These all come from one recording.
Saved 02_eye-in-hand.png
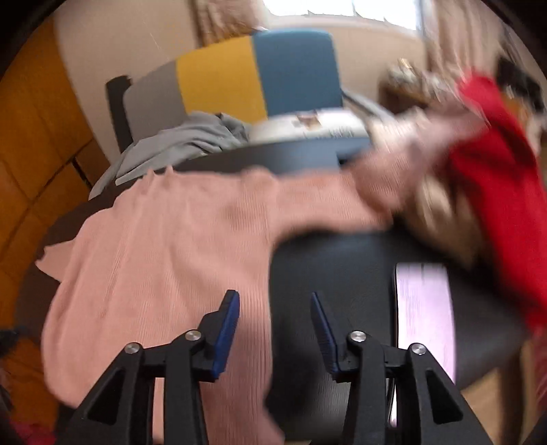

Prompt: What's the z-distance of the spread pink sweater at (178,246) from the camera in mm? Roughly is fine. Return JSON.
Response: {"answer_mm": 299}

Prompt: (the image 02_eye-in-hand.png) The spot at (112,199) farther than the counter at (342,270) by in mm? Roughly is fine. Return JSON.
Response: {"answer_mm": 264}

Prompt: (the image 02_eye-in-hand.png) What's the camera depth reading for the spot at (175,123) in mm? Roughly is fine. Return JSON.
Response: {"answer_mm": 878}

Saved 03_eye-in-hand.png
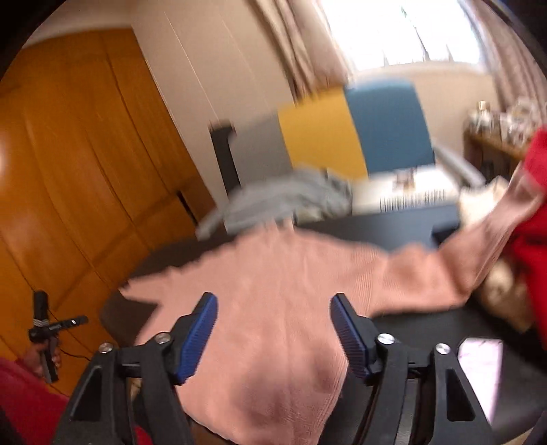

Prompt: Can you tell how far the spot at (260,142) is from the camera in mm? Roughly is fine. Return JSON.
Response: {"answer_mm": 1134}

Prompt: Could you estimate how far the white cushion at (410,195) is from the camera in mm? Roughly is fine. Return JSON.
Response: {"answer_mm": 647}

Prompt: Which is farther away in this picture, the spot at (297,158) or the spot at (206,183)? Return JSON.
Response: {"answer": "spot at (206,183)"}

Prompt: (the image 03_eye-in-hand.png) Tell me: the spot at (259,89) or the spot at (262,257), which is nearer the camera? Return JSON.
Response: {"answer": "spot at (262,257)"}

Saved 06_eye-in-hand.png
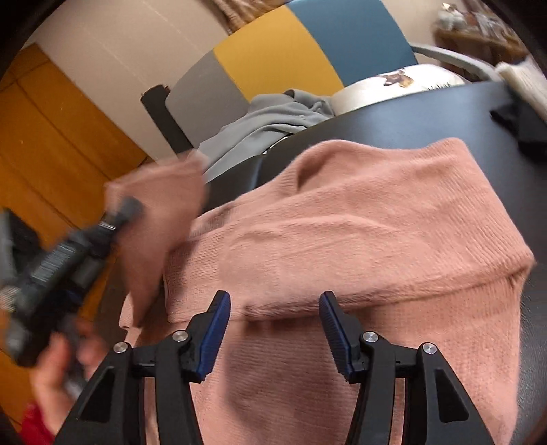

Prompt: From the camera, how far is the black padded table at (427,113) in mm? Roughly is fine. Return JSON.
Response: {"answer_mm": 203}

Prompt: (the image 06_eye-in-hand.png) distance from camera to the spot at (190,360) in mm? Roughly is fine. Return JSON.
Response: {"answer_mm": 63}

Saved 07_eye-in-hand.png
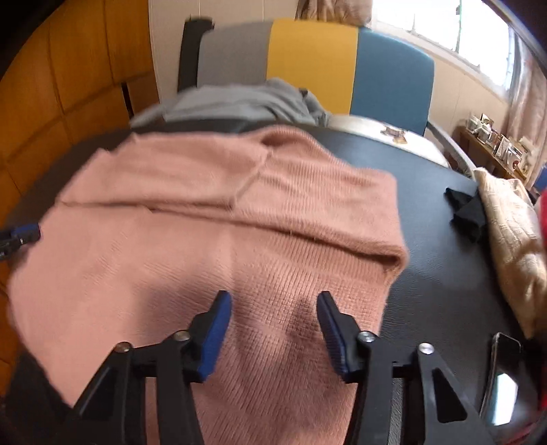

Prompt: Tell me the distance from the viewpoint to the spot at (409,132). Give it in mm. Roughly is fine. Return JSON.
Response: {"answer_mm": 619}

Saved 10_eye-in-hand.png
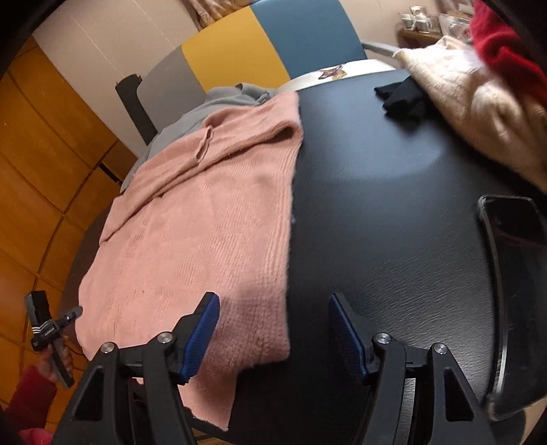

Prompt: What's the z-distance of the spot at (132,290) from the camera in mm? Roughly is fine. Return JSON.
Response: {"answer_mm": 223}

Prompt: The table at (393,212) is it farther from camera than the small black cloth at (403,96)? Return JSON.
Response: {"answer": false}

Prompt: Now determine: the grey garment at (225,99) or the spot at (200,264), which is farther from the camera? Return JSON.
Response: {"answer": "grey garment at (225,99)"}

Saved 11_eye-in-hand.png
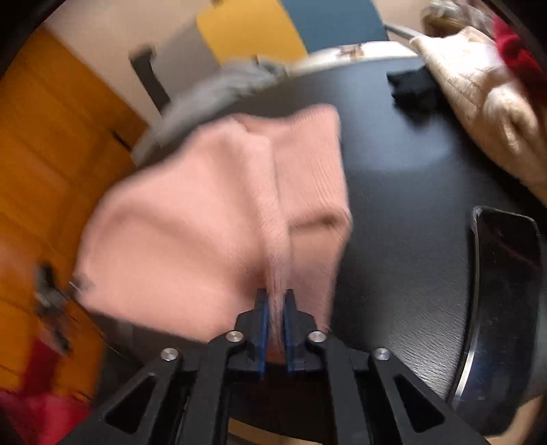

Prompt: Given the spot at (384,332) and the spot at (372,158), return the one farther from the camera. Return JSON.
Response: {"answer": "spot at (372,158)"}

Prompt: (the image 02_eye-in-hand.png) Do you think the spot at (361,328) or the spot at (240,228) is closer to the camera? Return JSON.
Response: {"answer": "spot at (361,328)"}

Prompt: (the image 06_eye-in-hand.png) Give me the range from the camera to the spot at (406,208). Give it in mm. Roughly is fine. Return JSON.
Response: {"answer_mm": 142}

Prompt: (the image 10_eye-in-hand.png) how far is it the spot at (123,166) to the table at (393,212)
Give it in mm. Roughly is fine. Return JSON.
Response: {"answer_mm": 1653}

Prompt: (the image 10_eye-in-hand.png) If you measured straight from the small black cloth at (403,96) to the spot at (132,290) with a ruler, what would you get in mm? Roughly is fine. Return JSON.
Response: {"answer_mm": 440}

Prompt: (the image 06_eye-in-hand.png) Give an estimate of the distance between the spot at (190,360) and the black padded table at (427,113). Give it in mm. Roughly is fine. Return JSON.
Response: {"answer_mm": 371}

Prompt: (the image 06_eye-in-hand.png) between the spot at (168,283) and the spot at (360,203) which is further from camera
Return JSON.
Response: {"answer": "spot at (168,283)"}

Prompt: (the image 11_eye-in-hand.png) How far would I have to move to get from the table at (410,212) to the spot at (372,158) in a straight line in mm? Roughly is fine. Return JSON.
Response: {"answer_mm": 66}

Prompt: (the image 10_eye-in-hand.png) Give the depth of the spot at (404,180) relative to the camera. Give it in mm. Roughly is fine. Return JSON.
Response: {"answer_mm": 158}

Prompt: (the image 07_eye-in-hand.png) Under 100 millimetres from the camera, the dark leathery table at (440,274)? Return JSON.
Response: {"answer": false}

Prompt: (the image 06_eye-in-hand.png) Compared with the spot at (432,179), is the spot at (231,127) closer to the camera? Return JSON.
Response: {"answer": false}

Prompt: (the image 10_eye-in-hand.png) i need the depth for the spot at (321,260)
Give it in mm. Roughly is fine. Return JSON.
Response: {"answer_mm": 157}

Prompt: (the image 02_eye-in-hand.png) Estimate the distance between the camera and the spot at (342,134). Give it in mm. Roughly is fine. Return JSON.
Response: {"answer_mm": 649}

